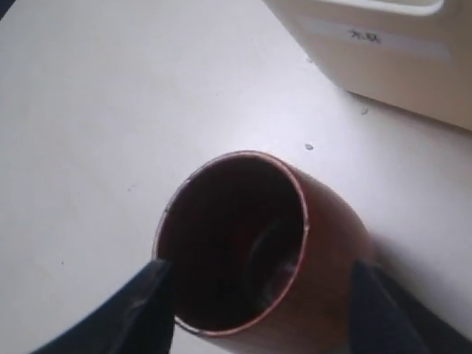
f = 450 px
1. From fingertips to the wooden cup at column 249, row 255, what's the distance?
91 millimetres.
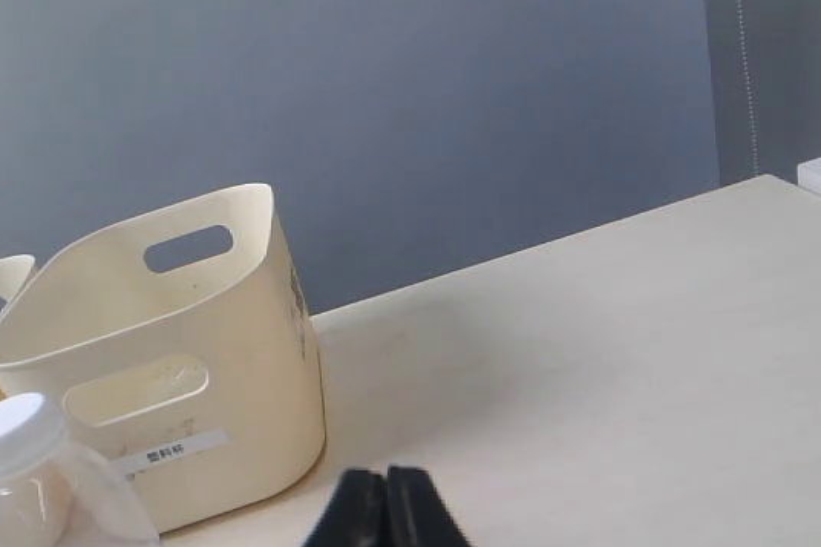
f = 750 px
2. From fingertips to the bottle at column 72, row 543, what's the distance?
258 millimetres.
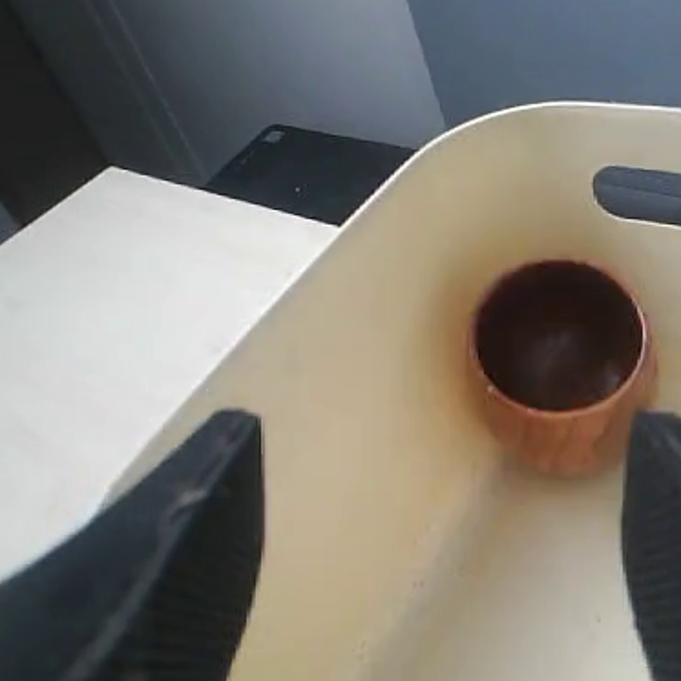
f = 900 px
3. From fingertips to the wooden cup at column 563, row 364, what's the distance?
270 millimetres.
